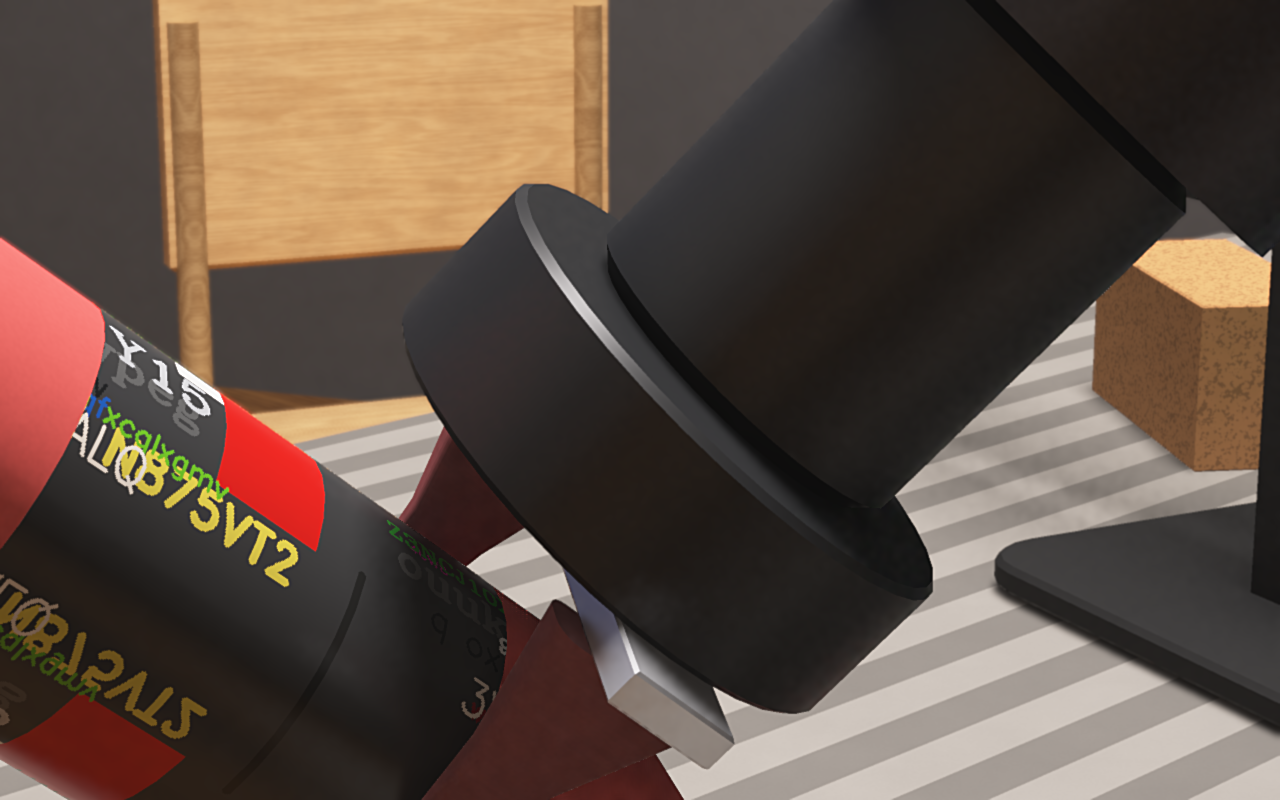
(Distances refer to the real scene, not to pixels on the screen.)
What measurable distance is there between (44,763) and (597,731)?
2.98 inches

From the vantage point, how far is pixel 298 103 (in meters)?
2.32

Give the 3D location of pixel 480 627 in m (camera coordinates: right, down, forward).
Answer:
(-0.023, 0.033, 0.380)

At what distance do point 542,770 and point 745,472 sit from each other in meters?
0.05

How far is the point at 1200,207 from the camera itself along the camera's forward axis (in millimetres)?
3729

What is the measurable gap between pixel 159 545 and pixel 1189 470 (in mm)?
736

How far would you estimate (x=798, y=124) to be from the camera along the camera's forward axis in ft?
1.15

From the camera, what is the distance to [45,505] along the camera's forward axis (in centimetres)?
33.7

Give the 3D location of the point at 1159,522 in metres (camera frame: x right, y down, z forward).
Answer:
(0.182, 0.043, 0.917)

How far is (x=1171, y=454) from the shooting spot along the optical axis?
1.05 meters

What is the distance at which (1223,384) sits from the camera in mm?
1016

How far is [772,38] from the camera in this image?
3901mm

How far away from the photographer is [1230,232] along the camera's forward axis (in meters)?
3.72

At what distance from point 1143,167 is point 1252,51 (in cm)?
2.5

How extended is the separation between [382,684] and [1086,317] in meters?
0.97

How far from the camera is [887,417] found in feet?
1.17

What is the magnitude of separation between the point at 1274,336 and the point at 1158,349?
24.2 centimetres

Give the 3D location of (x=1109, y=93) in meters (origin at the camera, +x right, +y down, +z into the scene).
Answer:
(0.059, -0.038, 0.327)
